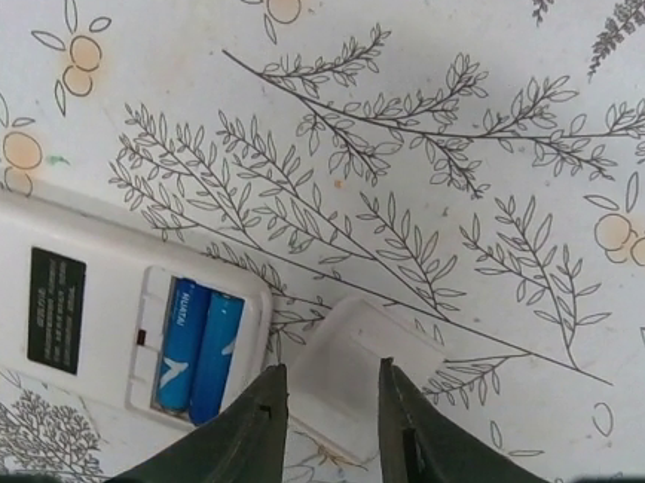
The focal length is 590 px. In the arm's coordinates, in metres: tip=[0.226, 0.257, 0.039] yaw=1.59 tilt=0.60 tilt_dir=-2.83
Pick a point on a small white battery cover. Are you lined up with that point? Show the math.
Small white battery cover: at (332, 379)
Spot straight below the gripper: (351, 343)
Gap right in the picture ≈ -0.006 m
Gap up in the picture ≈ -0.013 m
Picture right, in the arm's axes = (cos(yaw), sin(yaw)) = (cos(1.59), sin(1.59)) = (-0.019, 1.000)
Picture up, in the arm's axes = (-sin(yaw), cos(yaw)) = (-1.000, -0.019)
Move = gap right × picture right + gap up × picture up = -0.006 × (-0.019, 1.000) + (-0.013) × (-1.000, -0.019) = (0.013, -0.006) m
Target = tip + move = (0.226, 0.257) + (0.013, -0.006) = (0.239, 0.251) m
Length of the move = √(0.013² + (-0.006)²) = 0.014 m
Lined up (within 0.02 m)? 0.014 < 0.02, so yes
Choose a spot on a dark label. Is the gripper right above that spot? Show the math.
Dark label: at (58, 277)
Spot straight below the gripper: (351, 343)
Gap right in the picture ≈ -0.081 m
Gap up in the picture ≈ 0.022 m
Picture right, in the arm's axes = (cos(yaw), sin(yaw)) = (cos(1.59), sin(1.59)) = (-0.019, 1.000)
Picture up, in the arm's axes = (-sin(yaw), cos(yaw)) = (-1.000, -0.019)
Move = gap right × picture right + gap up × picture up = -0.081 × (-0.019, 1.000) + 0.022 × (-1.000, -0.019) = (-0.020, -0.081) m
Target = tip + move = (0.226, 0.257) + (-0.020, -0.081) = (0.206, 0.176) m
Length of the move = √((-0.020)² + (-0.081)²) = 0.083 m
Lined up (within 0.02 m)? 0.083 ≥ 0.02, so no
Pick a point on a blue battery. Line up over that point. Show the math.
Blue battery: at (190, 297)
Spot straight below the gripper: (351, 343)
Gap right in the picture ≈ -0.043 m
Gap up in the picture ≈ 0.016 m
Picture right, in the arm's axes = (cos(yaw), sin(yaw)) = (cos(1.59), sin(1.59)) = (-0.019, 1.000)
Picture up, in the arm's axes = (-sin(yaw), cos(yaw)) = (-1.000, -0.019)
Move = gap right × picture right + gap up × picture up = -0.043 × (-0.019, 1.000) + 0.016 × (-1.000, -0.019) = (-0.015, -0.043) m
Target = tip + move = (0.226, 0.257) + (-0.015, -0.043) = (0.211, 0.214) m
Length of the move = √((-0.015)² + (-0.043)²) = 0.046 m
Lined up before moving (within 0.02 m)? 0.046 ≥ 0.02, so no
